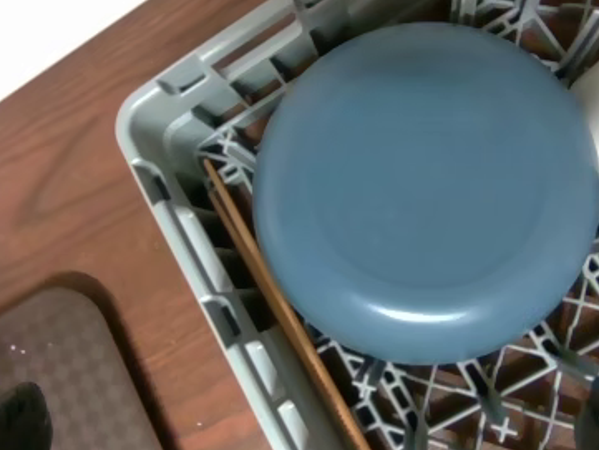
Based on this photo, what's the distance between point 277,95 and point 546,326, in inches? around 9.5 inches
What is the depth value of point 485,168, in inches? around 10.5 inches
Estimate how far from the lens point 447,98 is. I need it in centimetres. around 27.3 centimetres
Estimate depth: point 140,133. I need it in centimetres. around 34.2 centimetres
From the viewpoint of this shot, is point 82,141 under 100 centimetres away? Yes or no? yes
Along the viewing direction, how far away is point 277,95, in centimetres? around 39.6 centimetres
